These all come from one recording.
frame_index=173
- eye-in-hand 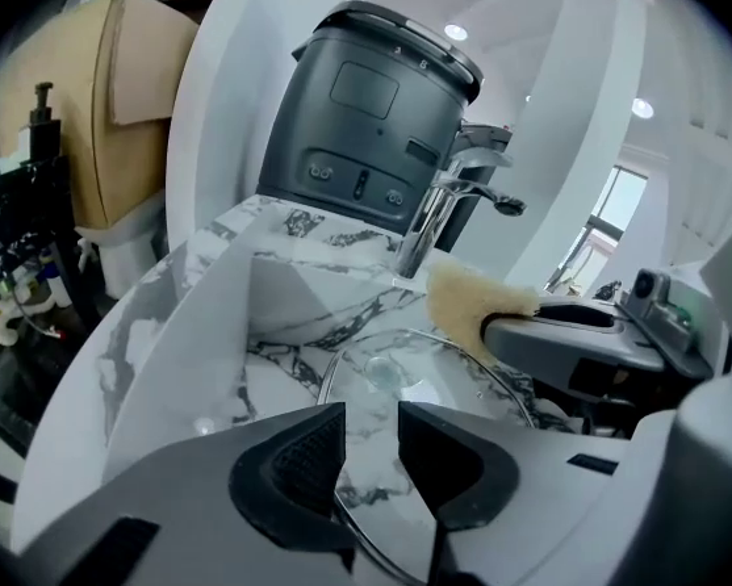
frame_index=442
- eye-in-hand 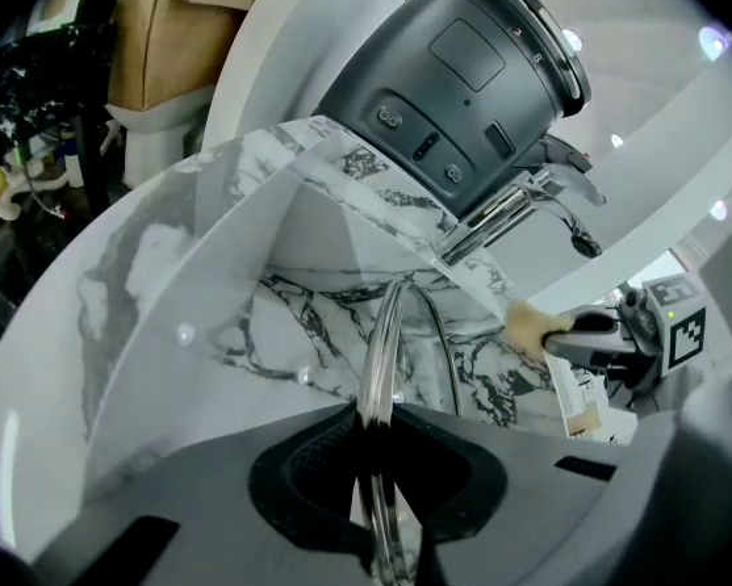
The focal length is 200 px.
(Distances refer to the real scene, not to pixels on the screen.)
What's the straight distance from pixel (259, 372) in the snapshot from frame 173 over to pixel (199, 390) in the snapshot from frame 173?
14 centimetres

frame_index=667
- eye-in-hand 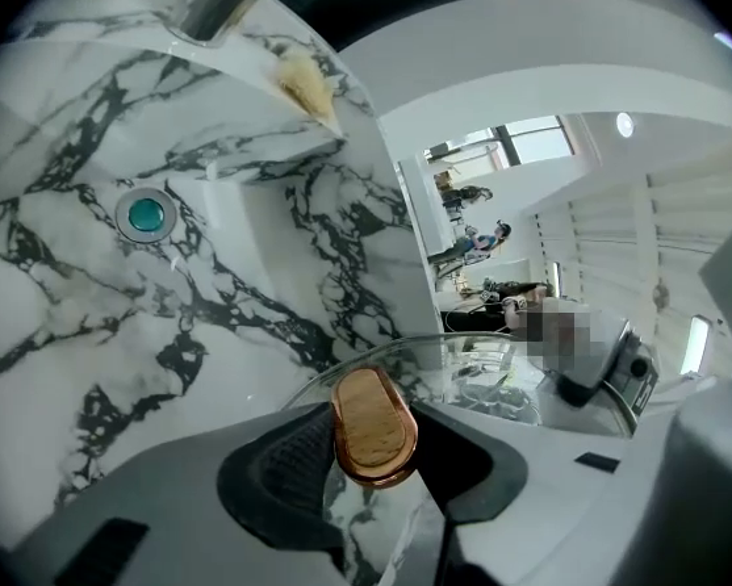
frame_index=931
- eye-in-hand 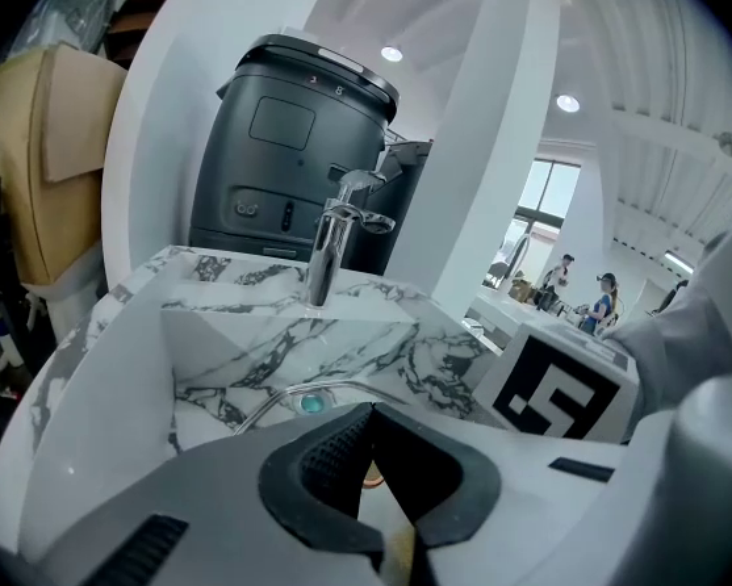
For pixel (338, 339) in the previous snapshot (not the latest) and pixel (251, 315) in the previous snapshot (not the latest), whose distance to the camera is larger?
pixel (338, 339) in the previous snapshot (not the latest)

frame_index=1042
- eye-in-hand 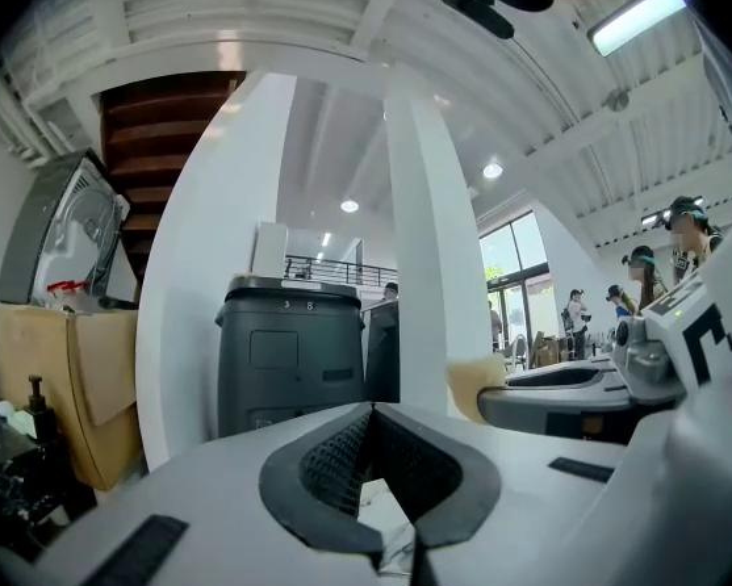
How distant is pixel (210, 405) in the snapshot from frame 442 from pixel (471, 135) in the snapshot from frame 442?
72 centimetres

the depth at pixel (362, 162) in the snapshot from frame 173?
51 centimetres

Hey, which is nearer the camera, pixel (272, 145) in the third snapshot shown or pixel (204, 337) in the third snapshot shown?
pixel (204, 337) in the third snapshot shown

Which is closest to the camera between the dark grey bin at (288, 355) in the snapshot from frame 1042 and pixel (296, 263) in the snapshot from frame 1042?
the dark grey bin at (288, 355) in the snapshot from frame 1042

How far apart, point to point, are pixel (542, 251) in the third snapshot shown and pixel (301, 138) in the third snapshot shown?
526 centimetres

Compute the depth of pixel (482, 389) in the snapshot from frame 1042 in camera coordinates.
13 centimetres

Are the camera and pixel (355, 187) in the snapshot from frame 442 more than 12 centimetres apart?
yes

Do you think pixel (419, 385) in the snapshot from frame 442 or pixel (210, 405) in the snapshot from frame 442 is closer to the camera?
pixel (210, 405) in the snapshot from frame 442

